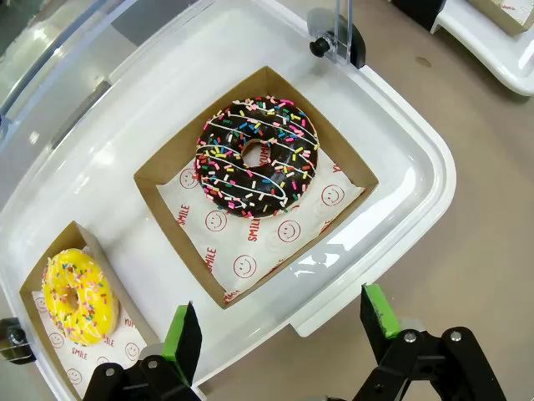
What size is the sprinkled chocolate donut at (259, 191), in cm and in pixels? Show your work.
Physical span ≈ 9.0 cm
Opposite edges: (252, 217), (261, 97)
Span in the image = sqrt((261 - 252)^2 + (217 - 97)^2) = 120 px
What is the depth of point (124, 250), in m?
0.252
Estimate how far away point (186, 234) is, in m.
0.234
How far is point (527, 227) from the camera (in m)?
0.207
